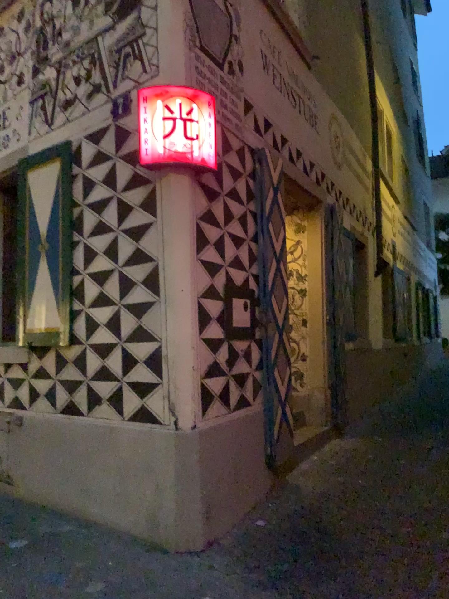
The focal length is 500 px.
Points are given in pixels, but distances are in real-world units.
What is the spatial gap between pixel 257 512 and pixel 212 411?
864 millimetres

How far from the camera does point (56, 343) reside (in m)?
3.96

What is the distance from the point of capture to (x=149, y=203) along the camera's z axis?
11.3 ft

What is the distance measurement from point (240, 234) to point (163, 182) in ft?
2.73

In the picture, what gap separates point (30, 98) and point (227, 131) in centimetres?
194

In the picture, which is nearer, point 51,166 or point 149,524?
point 149,524

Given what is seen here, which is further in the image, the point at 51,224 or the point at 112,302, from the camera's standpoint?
the point at 51,224

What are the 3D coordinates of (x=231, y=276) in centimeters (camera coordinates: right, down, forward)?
(6, -13, 369)

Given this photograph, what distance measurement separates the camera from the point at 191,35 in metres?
3.42

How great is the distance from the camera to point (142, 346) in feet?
11.0

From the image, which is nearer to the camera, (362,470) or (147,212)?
(147,212)

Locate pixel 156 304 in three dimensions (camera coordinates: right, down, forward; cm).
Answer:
(-44, 7, 323)

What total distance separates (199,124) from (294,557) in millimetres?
2791

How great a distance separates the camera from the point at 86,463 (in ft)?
11.9

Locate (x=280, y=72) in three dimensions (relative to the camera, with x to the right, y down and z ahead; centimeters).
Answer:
(57, -221, 497)

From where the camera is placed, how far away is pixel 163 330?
3.20 meters

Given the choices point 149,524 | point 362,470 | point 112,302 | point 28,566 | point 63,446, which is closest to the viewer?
point 28,566

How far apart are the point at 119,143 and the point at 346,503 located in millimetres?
3142

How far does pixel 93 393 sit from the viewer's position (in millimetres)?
3656

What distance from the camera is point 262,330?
4.07m

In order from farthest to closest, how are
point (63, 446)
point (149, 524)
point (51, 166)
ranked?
point (51, 166) > point (63, 446) > point (149, 524)

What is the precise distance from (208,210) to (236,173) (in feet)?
1.83

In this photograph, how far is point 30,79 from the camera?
14.6ft
